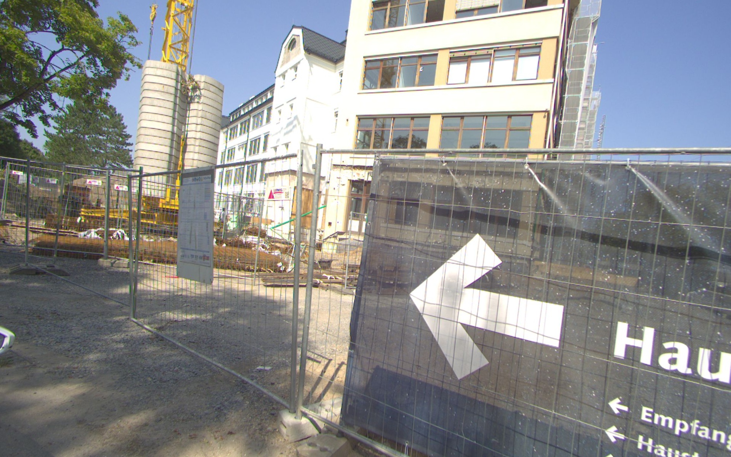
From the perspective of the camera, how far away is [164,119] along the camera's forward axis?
47.9 ft

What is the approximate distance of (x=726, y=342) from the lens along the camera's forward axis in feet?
5.35

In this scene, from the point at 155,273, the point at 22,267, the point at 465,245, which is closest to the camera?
the point at 465,245

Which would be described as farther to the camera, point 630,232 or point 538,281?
point 538,281

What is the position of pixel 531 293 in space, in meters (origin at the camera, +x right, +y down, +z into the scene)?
(0.88, 0.28, 2.01)

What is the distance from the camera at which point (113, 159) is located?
210 ft

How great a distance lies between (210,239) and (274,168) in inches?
1498

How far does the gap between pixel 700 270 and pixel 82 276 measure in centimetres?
875

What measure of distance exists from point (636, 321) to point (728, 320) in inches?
12.8

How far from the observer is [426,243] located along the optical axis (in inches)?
93.3

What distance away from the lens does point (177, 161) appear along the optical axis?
15457 millimetres

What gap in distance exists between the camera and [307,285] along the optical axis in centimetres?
969

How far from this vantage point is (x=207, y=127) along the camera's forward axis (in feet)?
51.0

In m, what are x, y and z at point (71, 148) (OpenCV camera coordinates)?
(-49.39, -14.57, 62.82)

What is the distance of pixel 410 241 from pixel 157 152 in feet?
49.5

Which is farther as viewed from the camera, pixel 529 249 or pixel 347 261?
pixel 347 261

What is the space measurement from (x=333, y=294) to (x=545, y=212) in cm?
724

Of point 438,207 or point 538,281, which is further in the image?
point 438,207

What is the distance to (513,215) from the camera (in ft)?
6.96

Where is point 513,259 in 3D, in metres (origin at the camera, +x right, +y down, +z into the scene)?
(0.81, 0.11, 2.10)

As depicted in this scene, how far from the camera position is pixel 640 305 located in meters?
1.78

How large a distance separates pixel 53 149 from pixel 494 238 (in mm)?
79984

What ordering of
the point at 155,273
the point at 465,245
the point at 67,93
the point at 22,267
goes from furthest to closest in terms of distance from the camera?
the point at 67,93, the point at 155,273, the point at 22,267, the point at 465,245
